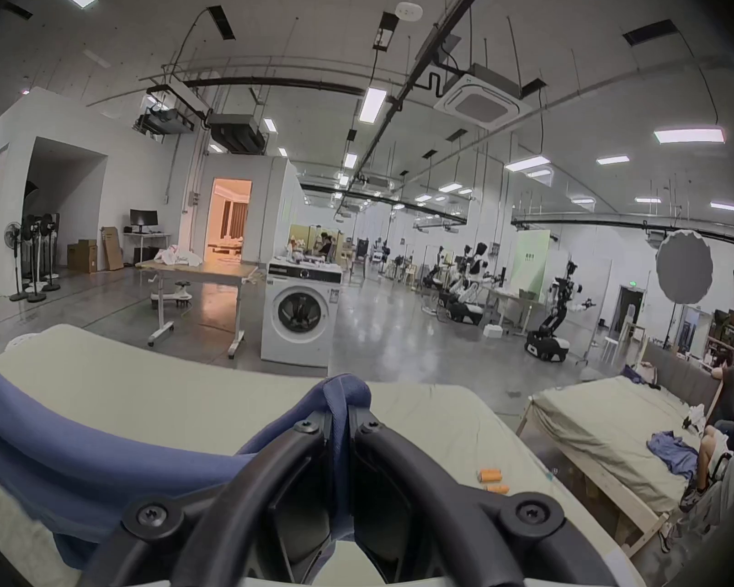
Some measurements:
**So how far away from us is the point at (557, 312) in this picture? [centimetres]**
331.5 centimetres

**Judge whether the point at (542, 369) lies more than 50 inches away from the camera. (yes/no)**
yes

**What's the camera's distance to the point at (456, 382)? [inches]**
90.5 inches

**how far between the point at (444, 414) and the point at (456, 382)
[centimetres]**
164.4 centimetres

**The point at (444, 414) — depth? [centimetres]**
82.5 centimetres

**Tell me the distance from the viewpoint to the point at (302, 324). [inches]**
83.4 inches

